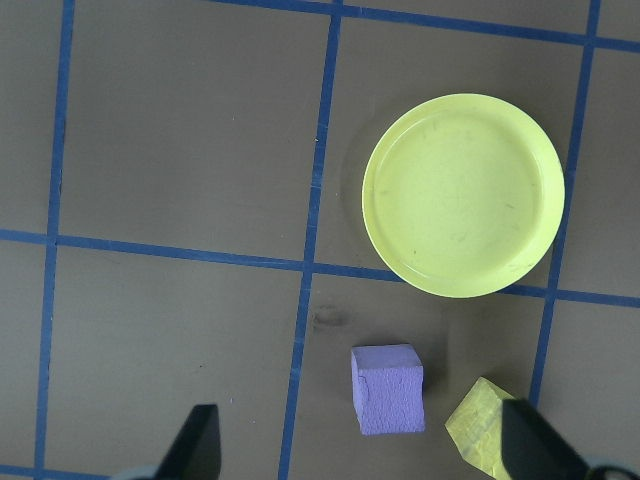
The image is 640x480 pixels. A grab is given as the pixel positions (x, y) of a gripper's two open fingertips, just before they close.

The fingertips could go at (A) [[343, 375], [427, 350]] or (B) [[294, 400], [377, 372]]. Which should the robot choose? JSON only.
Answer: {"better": "A", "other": "finger_hits_object"}

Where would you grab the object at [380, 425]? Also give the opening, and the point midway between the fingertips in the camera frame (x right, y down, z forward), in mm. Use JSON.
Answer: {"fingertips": [[346, 388], [427, 383]], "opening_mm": 74, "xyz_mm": [57, 133, 421]}

